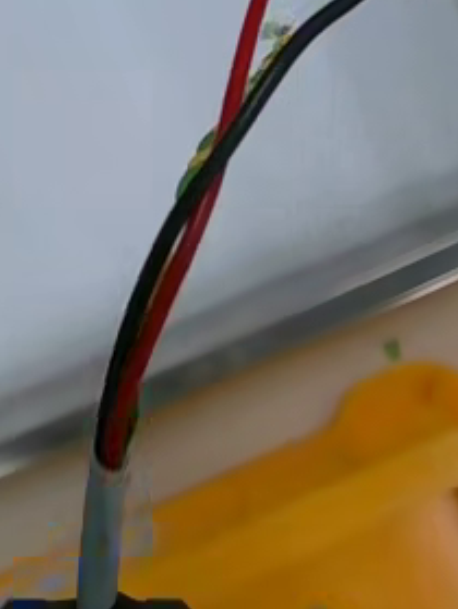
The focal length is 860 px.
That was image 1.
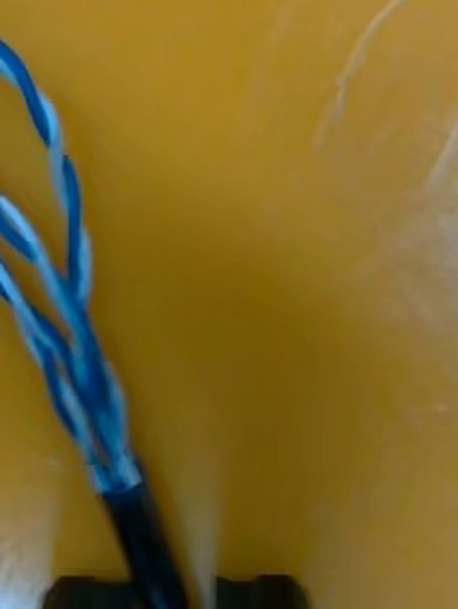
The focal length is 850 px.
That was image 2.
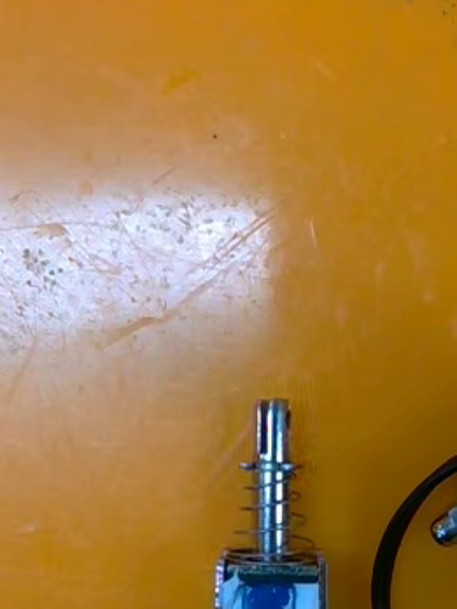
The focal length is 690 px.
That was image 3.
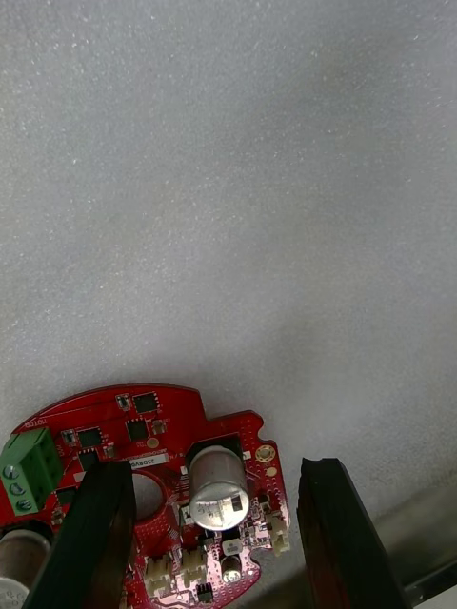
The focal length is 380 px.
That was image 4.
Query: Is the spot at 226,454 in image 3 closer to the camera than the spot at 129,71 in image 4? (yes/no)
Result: No
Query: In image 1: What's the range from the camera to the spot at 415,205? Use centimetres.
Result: 28.1 centimetres
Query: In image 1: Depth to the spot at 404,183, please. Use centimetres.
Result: 28.1 centimetres
